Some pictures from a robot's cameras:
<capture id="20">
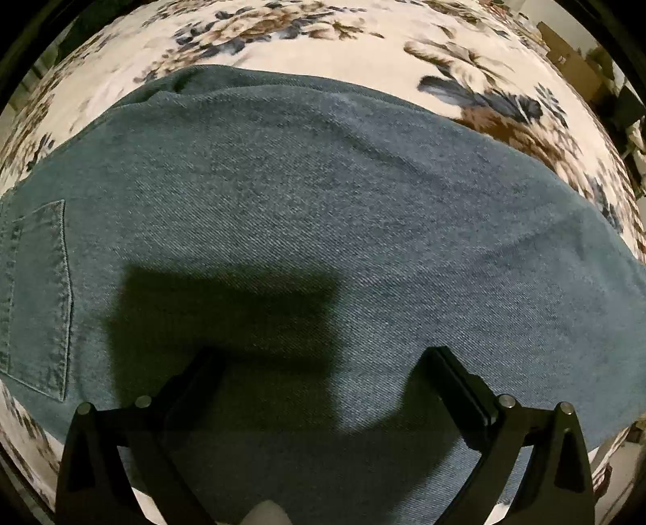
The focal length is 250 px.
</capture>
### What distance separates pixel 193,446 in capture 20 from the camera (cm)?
About 7.5 cm.

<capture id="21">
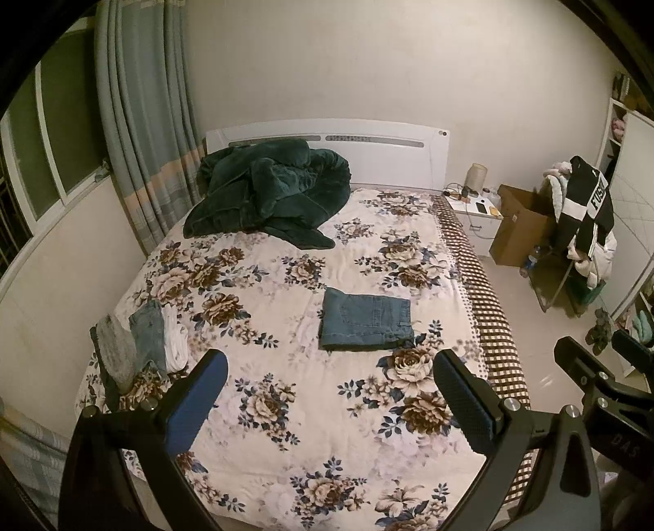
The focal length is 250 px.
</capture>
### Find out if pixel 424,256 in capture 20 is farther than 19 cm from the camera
No.

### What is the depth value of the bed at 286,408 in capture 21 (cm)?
63.1 cm, roughly.

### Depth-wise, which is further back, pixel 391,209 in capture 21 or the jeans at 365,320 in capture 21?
Pixel 391,209 in capture 21 is more distant.

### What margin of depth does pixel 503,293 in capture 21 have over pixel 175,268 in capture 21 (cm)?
Pixel 503,293 in capture 21 is farther by 49.1 cm.

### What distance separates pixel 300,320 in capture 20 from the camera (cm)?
Estimated at 8.9 cm.

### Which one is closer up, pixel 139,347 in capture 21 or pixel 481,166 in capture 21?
Pixel 139,347 in capture 21 is in front.

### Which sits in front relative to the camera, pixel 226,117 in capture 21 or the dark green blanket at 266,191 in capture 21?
The nearer one is the dark green blanket at 266,191 in capture 21.

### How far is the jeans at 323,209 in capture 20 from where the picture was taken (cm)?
The depth is 9.3 cm.

